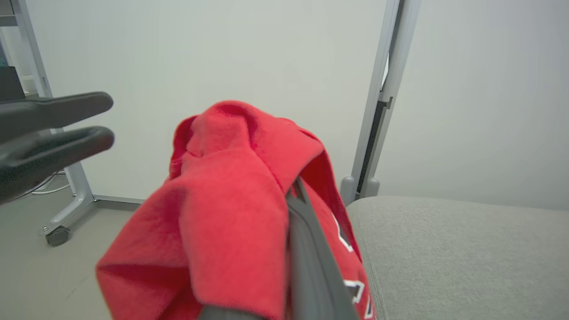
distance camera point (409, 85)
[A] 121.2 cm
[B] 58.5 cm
[B] 58.5 cm
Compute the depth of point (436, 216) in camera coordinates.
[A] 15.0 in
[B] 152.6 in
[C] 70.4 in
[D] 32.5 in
[A] 15.0 in
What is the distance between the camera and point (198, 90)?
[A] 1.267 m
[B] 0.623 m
[B] 0.623 m
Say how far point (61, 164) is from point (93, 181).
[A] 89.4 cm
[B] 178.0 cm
[A] 89.4 cm
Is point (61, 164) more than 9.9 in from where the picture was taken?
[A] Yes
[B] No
[B] No
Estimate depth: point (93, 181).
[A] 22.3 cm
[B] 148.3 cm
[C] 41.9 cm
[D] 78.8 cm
[D] 78.8 cm
